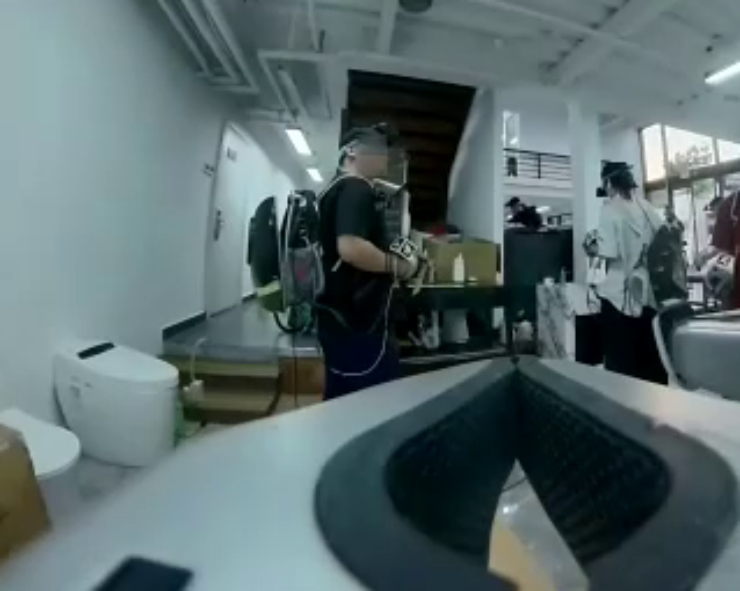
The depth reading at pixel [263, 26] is 2.48 m.
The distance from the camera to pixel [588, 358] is 2.32 m.
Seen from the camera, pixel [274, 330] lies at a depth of 3.60 m.
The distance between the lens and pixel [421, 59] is 2.43 m.
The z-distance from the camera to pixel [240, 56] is 2.45 m.
